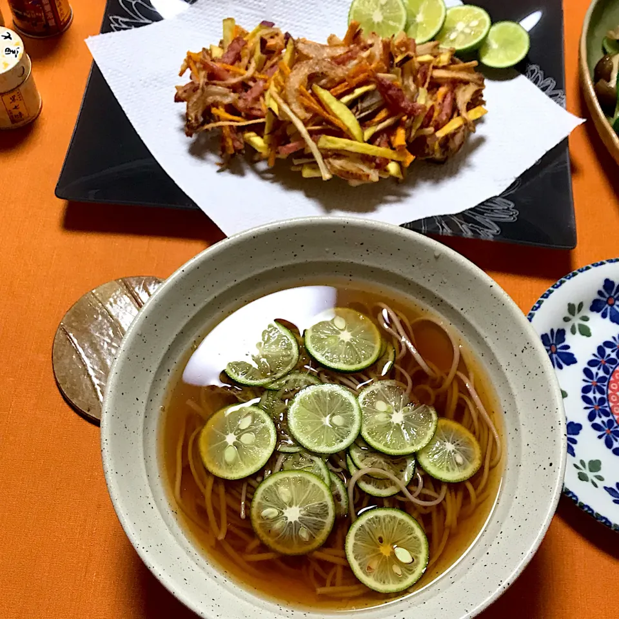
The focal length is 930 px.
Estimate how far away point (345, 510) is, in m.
0.444
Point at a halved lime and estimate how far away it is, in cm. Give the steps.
Location: (387, 550)
Edge pixels: (364, 512), (409, 586)
Size in the image = sqrt((409 - 364)^2 + (586 - 512)^2) = 87 px
Actual size: about 4.1 cm
Depth = focal length * actual size / size in the image = 930 * 4.1 / 87 = 43.8 cm
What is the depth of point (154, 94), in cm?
60.4
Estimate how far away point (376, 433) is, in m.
0.454
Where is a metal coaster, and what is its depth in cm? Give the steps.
Location: (95, 340)
Edge pixels: (67, 400), (125, 278)
Size in the image = sqrt((125 - 67)^2 + (400 - 278)^2) = 135 px
Actual size: about 7.6 cm
Depth = focal length * actual size / size in the image = 930 * 7.6 / 135 = 52.4 cm
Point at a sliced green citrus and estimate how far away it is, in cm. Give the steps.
Location: (293, 512)
Edge pixels: (265, 479), (320, 545)
Size in the image = sqrt((320 - 265)^2 + (545 - 479)^2) = 86 px
Actual size: about 4.1 cm
Depth = focal length * actual size / size in the image = 930 * 4.1 / 86 = 44.3 cm
